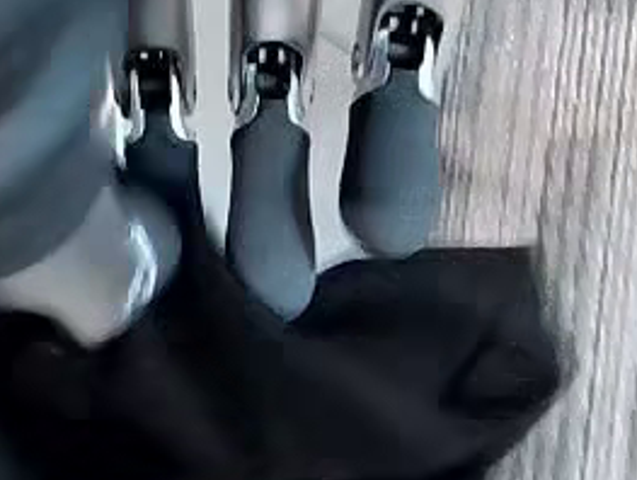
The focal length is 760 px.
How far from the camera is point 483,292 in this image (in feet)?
0.846

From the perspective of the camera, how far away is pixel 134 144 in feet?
0.452

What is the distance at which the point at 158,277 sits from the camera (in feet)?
0.451

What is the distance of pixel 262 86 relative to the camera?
143mm

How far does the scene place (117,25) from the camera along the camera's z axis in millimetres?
123

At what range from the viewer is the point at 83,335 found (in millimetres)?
128

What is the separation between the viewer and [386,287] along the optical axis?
7.74 inches

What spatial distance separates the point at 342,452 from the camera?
0.180 m
